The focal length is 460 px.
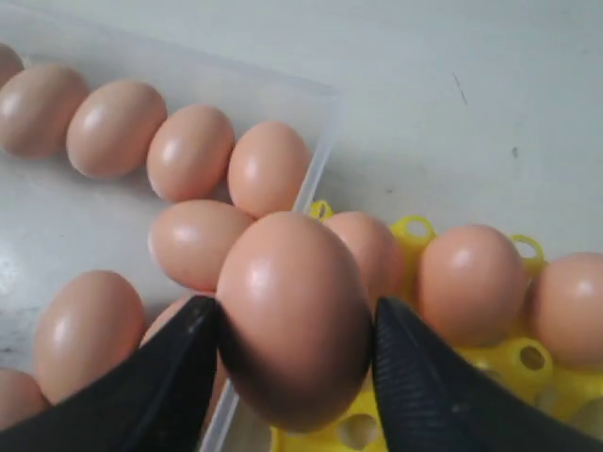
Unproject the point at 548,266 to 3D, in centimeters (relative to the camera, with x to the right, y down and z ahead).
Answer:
(10.0, 2.5, 18.9)

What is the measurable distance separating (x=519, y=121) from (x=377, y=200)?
0.111 m

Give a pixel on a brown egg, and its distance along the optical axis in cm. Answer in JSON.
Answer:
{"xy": [293, 312], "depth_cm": 10.6}

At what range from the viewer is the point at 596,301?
0.169 metres

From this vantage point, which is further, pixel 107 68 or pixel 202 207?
pixel 107 68

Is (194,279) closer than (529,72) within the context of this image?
Yes

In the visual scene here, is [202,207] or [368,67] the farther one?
[368,67]

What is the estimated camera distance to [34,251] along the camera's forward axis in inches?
9.84

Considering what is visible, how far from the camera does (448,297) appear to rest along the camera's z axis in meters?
0.176

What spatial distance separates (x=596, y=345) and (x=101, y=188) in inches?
9.88

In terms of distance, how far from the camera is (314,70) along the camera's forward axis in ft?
1.048

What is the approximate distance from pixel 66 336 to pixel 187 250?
57 mm

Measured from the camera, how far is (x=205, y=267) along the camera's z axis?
0.207 metres

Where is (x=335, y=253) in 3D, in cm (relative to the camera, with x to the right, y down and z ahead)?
(0.9, 1.2, 11.6)

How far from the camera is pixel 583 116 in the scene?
0.300 metres

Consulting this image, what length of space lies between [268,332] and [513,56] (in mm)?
299

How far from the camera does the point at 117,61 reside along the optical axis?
322mm

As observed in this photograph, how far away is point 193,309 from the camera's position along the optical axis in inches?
4.15
